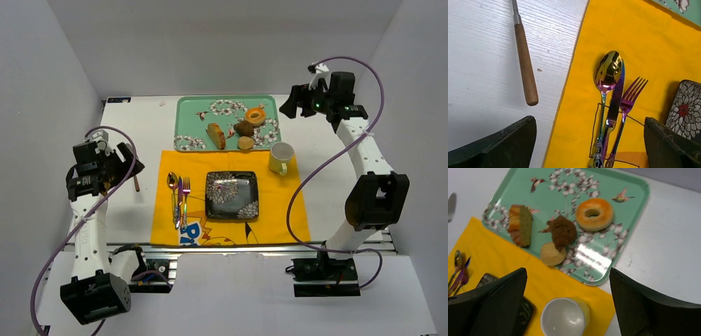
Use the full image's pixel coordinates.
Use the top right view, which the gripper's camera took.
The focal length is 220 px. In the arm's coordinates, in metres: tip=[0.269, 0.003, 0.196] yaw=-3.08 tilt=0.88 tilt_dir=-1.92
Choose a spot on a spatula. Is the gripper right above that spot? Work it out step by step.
Spatula: at (518, 29)
Going straight down, the gripper lands at: (537, 97)
Offset right in the picture ≈ -0.029 m
Offset up in the picture ≈ 0.086 m
Picture right, in the arm's axes = (cos(yaw), sin(yaw)) = (cos(-3.08), sin(-3.08)) = (-0.998, -0.062)
Picture up, in the arm's axes = (-sin(yaw), cos(yaw)) = (0.062, -0.998)
Move = offset right × picture right + offset up × picture up = -0.029 × (-0.998, -0.062) + 0.086 × (0.062, -0.998) = (0.034, -0.084) m
Goal = tip + move = (0.269, 0.003) + (0.034, -0.084) = (0.303, -0.081) m
Distance to move = √(0.034² + (-0.084)²) = 0.091 m
Lined up (within 0.02 m)? 0.091 ≥ 0.02, so no
